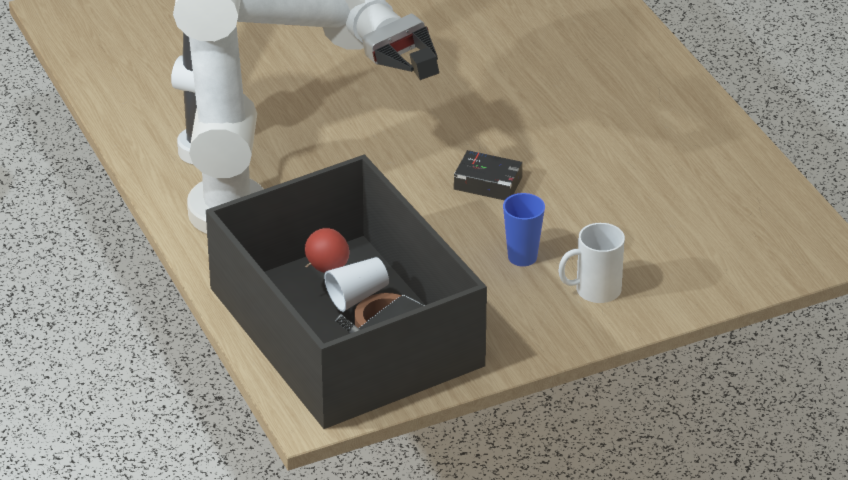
1. If I drew a straight line from the cup near (523, 227) to the cube near (424, 63), how long would it be?
Roughly 0.32 m
2. For this image, determine the depth of the cup near (523, 227).
Roughly 4.68 m
3. Could you estimate how far the box near (488, 175) is from the camera?
Roughly 4.89 m
4. How far from the camera would you say the cube near (424, 63) is?
Roughly 4.62 m
5. camera to the surface at (59, 34) longer than camera to the surface at (251, 359)? Yes or no?
Yes
6. How far away does the surface at (637, 37) sit from the point where this was shot?
Roughly 5.27 m
7. For this image, determine the depth of the surface at (272, 269).
Roughly 4.74 m
8. please estimate depth for the surface at (500, 411)
Roughly 5.41 m
